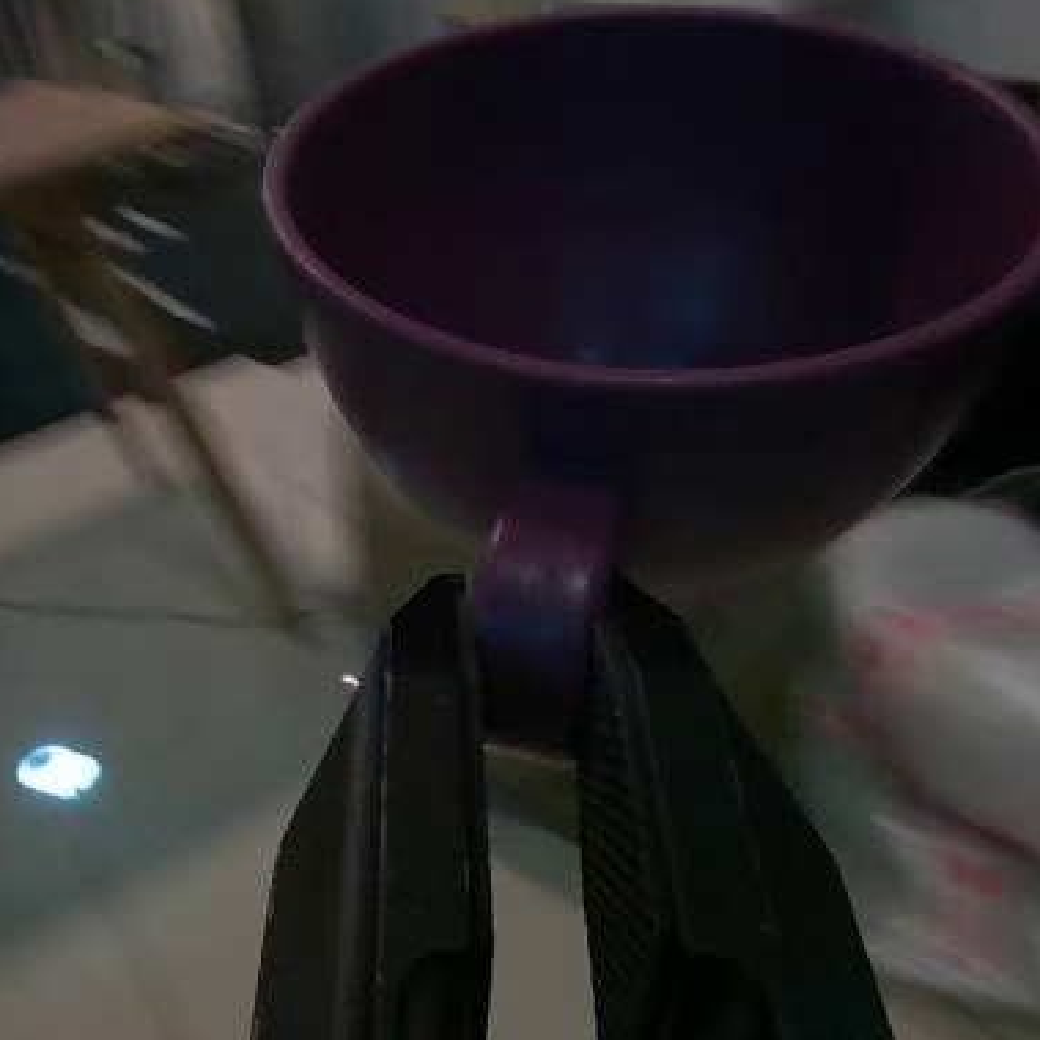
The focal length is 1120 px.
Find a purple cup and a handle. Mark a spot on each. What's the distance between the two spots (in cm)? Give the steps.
Purple cup: at (665, 281), depth: about 16.7 cm
Handle: at (541, 583), depth: about 9.5 cm
Gap across the image: about 4.7 cm
Depth gap = 16.7 - 9.5 = 7.2 cm
Straight-line distance = sqrt(gap across the image^2 + depth gap^2) = sqrt(4.7^2 + 7.2^2) = 8.6 cm
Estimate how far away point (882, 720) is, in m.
0.881
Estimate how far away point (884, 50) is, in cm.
14.5
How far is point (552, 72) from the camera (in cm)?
16.4
